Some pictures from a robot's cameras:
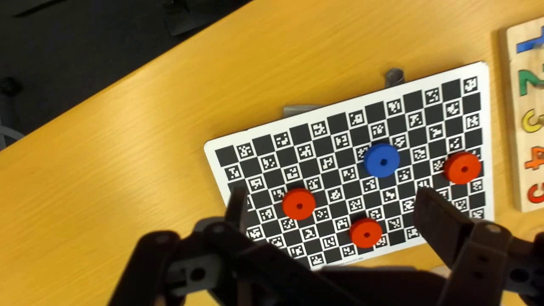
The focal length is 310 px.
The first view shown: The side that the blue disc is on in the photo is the right.
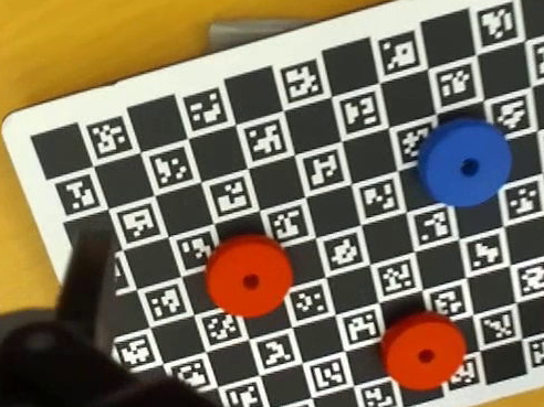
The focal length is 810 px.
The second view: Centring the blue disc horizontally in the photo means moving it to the left.
